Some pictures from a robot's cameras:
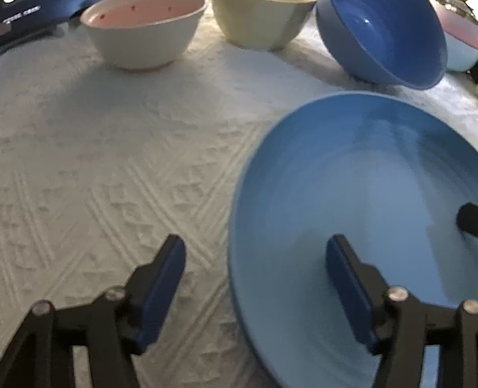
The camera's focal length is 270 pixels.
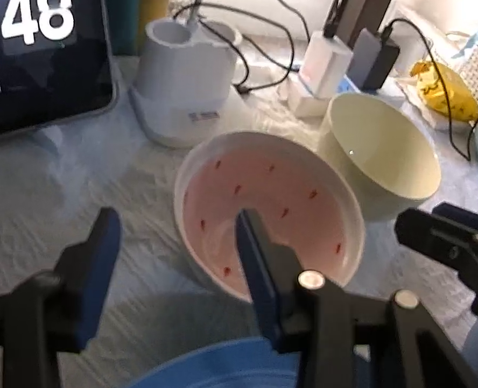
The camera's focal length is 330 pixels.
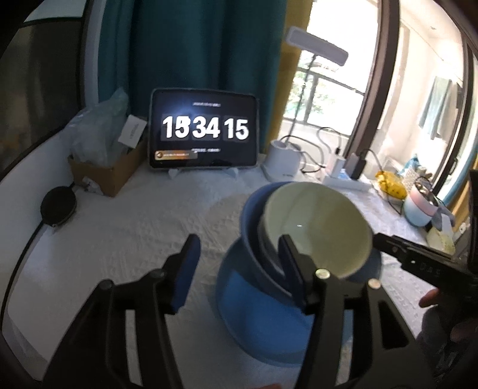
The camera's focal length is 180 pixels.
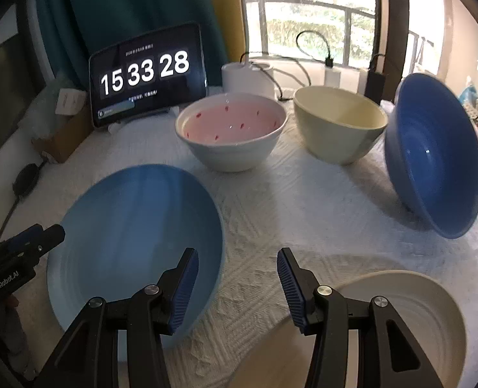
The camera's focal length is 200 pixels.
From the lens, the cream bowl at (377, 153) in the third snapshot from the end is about 0.30 m away.
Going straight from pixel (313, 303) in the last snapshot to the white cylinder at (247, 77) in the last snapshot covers 0.33 m.
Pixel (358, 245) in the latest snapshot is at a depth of 0.15 m.
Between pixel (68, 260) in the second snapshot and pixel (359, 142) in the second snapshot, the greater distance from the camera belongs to pixel (359, 142) in the second snapshot.
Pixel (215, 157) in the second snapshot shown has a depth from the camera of 0.21 m.
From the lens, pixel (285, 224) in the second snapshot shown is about 0.24 m away.
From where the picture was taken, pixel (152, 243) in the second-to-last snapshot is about 0.23 m away.
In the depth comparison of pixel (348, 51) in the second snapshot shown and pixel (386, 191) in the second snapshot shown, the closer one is pixel (386, 191) in the second snapshot shown.
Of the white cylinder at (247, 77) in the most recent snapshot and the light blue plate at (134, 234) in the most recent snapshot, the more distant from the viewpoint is the white cylinder.
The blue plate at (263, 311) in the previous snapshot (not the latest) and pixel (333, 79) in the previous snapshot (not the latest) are 2.17 m apart.
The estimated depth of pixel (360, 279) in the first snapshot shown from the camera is 0.09 m.
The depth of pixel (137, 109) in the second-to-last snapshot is 0.40 m.
